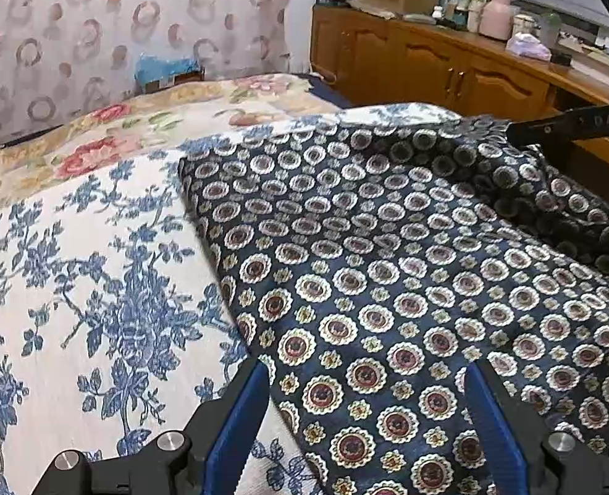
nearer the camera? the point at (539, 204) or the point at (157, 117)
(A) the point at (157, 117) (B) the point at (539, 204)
(B)

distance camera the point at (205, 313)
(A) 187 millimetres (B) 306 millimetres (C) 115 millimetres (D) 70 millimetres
(A)

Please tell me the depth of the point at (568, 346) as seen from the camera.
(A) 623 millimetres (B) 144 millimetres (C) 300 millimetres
(B)

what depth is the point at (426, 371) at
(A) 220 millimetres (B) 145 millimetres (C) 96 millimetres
(B)

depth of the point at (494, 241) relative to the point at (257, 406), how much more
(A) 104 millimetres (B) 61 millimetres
(A)

